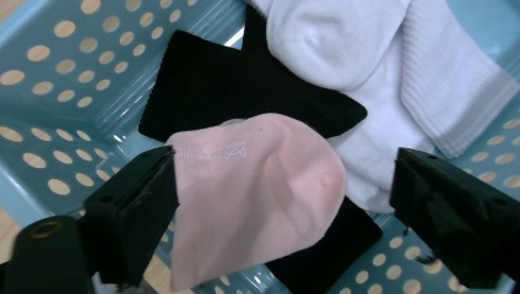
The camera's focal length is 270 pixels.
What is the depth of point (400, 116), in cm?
17.8
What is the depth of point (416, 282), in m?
0.13
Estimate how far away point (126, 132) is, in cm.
17.8
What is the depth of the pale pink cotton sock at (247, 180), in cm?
14.3
